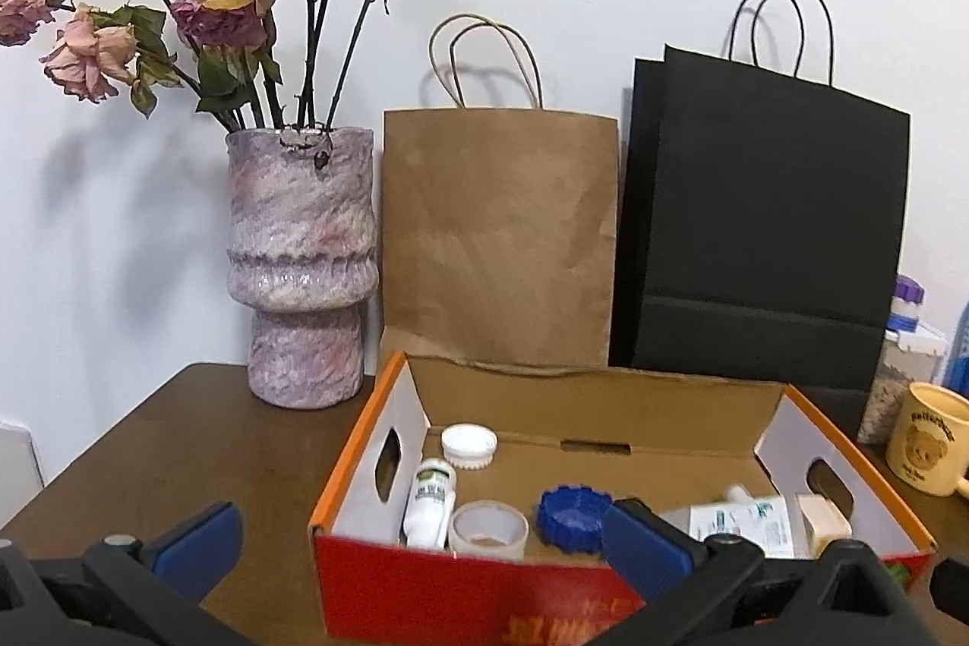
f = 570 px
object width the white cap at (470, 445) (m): 0.042
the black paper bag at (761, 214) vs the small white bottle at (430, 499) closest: small white bottle
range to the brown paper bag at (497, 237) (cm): 47.0
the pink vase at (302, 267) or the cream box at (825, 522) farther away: pink vase
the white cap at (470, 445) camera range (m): 0.419
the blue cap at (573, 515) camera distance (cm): 33.3
